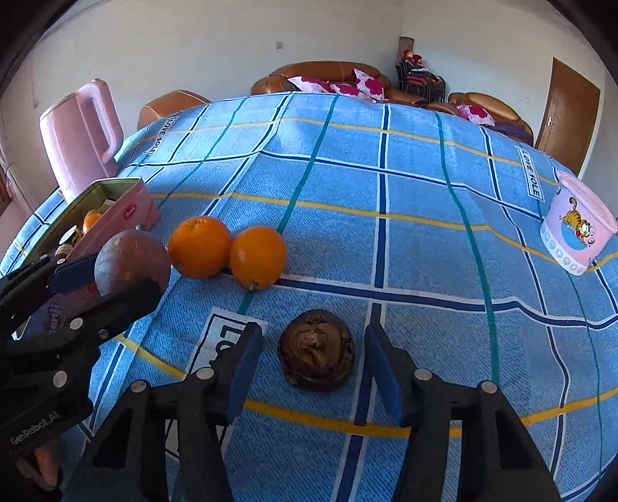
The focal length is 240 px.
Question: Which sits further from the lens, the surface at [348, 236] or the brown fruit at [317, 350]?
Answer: The surface at [348, 236].

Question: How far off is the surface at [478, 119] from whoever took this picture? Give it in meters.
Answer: ~1.948m.

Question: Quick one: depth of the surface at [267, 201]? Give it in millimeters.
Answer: ~205mm.

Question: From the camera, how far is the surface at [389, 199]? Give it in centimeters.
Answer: ~20.2cm.

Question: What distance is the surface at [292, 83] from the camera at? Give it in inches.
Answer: ~70.8in.

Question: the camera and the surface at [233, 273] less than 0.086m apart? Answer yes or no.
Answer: No.

